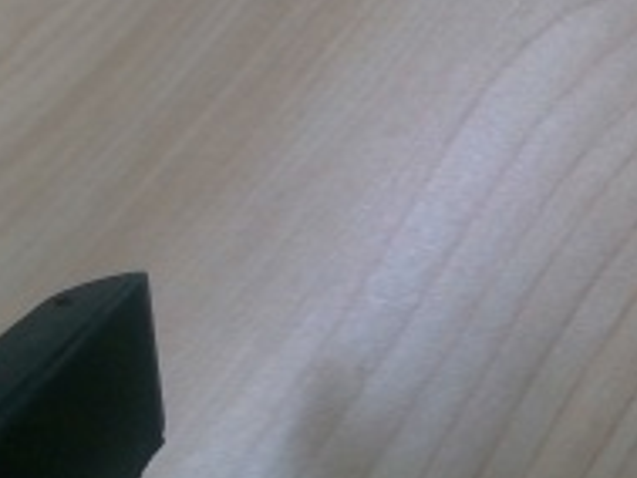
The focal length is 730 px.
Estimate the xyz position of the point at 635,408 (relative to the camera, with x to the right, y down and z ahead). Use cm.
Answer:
(6.1, 3.3, 13.4)

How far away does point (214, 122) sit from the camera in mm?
167

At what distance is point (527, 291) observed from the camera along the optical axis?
144mm

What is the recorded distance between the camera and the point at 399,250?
0.496 ft

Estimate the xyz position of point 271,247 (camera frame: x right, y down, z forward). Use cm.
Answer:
(-0.9, 0.2, 15.7)

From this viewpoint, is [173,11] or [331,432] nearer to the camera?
[331,432]

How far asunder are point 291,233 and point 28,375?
3.48 inches

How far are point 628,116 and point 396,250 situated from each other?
5.7 centimetres

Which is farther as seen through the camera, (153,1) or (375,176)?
(153,1)

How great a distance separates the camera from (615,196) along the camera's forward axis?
145 mm

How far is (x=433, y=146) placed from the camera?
0.511 ft

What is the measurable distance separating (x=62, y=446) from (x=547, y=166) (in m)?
0.111

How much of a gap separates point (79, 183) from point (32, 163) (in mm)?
13

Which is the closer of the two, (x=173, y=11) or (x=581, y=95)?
(x=581, y=95)

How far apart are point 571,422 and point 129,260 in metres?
0.097

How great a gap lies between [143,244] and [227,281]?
21mm

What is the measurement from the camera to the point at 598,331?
0.139 m

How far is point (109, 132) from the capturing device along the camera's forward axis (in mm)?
171

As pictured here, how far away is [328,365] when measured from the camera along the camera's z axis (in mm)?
148

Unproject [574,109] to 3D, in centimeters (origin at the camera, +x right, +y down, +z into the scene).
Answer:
(5.5, -2.8, 15.2)

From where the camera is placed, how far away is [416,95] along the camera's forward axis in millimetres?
159
